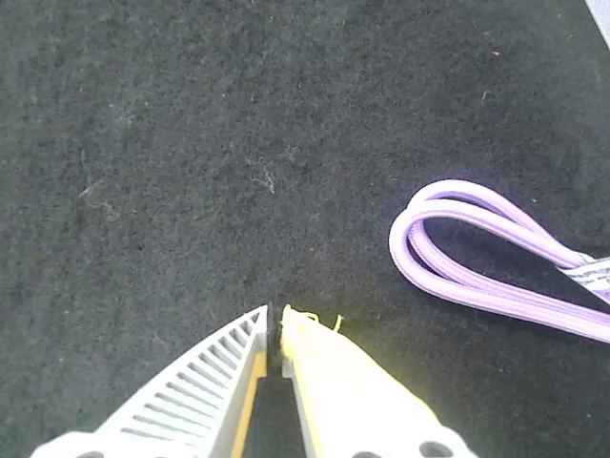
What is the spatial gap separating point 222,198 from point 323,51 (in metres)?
0.06

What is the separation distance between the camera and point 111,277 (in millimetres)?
143

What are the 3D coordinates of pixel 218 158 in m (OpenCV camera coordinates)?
(-0.026, -0.023, 0.148)

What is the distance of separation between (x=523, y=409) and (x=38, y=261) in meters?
0.17

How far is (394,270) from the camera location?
14.6cm

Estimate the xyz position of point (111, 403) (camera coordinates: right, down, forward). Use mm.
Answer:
(-59, 56, 139)

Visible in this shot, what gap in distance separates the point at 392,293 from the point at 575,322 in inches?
2.28

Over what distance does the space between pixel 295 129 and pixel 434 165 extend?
49 mm

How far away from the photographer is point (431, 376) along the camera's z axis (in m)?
0.14

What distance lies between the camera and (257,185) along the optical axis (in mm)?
148

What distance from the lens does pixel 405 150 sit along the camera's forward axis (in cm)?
15.0

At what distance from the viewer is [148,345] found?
141mm

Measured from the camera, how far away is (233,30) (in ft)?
0.50

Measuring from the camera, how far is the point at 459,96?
15.3 cm

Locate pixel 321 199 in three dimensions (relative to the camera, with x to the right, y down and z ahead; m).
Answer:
(0.009, -0.009, 0.148)

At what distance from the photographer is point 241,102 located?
0.493ft

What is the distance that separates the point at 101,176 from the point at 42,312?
0.157ft

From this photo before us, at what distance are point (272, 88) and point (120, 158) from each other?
57 millimetres
